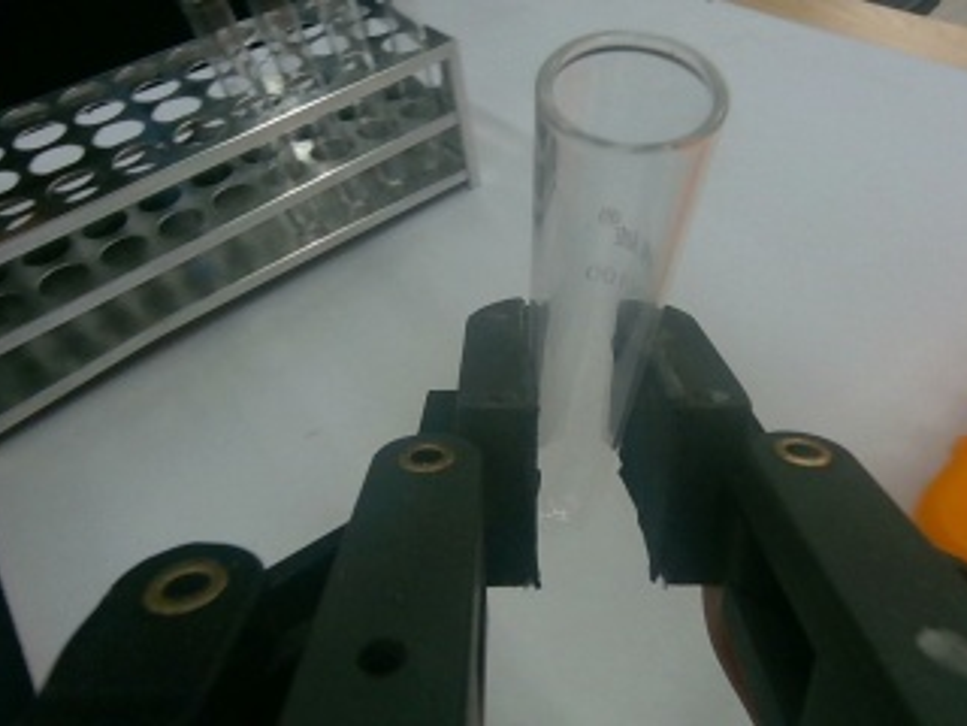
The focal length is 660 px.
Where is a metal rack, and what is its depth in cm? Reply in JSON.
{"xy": [179, 216], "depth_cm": 26.5}
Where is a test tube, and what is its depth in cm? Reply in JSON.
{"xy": [633, 98], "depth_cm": 7.1}
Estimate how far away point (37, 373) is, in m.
0.25
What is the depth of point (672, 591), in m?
0.19
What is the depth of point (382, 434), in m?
0.24
